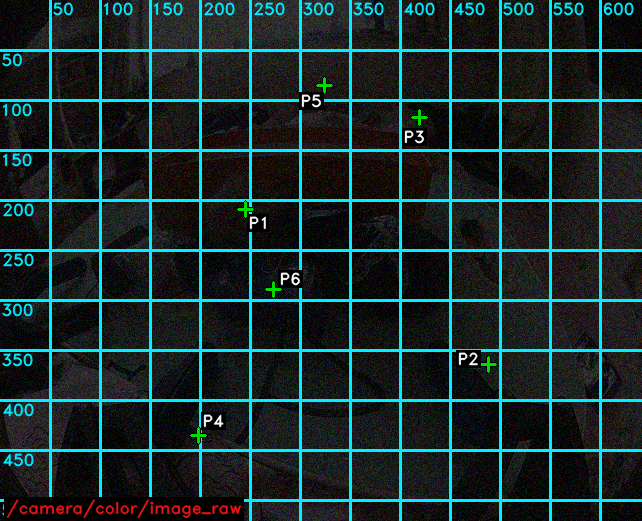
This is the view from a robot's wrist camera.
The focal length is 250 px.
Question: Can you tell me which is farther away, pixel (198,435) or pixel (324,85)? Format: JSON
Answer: {"value": "pixel (324,85)"}

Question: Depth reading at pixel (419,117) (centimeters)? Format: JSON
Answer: {"value_cm": 84.7}

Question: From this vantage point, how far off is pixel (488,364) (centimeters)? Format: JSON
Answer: {"value_cm": 10.9}

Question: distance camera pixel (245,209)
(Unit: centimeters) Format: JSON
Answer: {"value_cm": 13.9}

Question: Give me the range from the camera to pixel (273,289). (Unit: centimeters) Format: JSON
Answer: {"value_cm": 12.5}

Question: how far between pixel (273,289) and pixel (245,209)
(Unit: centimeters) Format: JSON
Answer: {"value_cm": 5.2}

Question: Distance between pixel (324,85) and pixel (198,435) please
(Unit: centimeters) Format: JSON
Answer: {"value_cm": 148.3}

